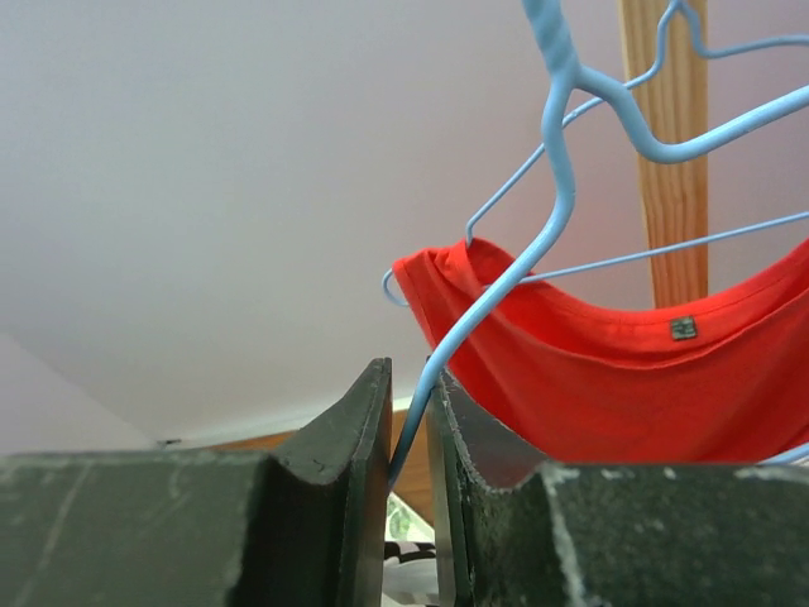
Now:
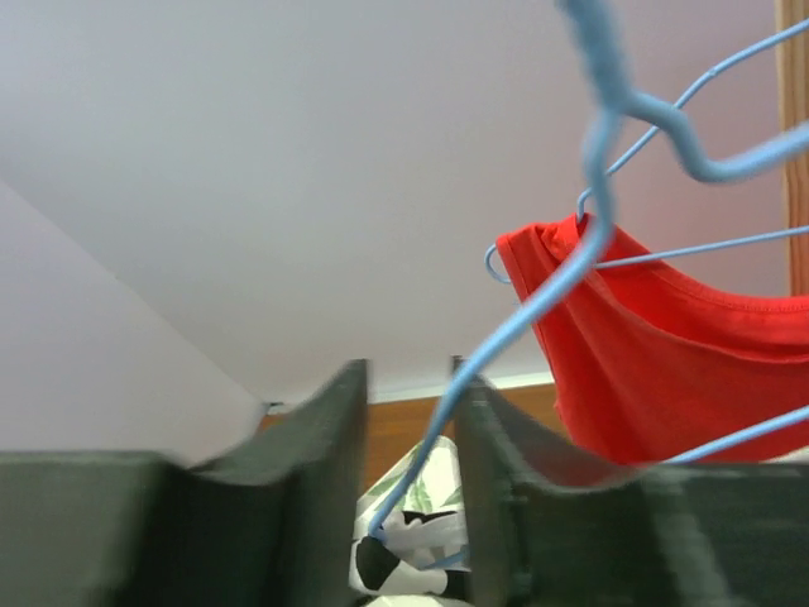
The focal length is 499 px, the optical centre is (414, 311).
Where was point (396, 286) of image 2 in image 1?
[297, 311]
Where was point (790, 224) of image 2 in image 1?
[650, 245]
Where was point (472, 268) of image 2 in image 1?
[373, 292]
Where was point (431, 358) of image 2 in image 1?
[336, 383]
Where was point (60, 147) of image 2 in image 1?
out of view
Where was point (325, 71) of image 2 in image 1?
[216, 94]
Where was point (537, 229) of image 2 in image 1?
[430, 253]
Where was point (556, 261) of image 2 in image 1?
[450, 283]
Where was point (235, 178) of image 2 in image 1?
[118, 202]
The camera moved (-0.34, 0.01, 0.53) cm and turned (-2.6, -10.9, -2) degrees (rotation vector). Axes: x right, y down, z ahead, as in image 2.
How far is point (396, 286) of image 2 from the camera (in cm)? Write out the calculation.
Same point in image 1: (297, 311)
Lens distortion: small
With the camera's turn undone = (297, 311) rotated by (2.6, 10.9, 2) degrees = (394, 286)
Shift in x = 394 − 396 = -2 px, too small to triangulate
Depth ≈ 72.3 cm
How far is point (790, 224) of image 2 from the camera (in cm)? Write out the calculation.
Same point in image 1: (650, 245)
Lens distortion: small
With the camera's turn undone = (650, 245) rotated by (2.6, 10.9, 2) degrees = (785, 223)
Shift in x = 785 − 790 = -5 px, too small to triangulate
Depth ≈ 36.3 cm
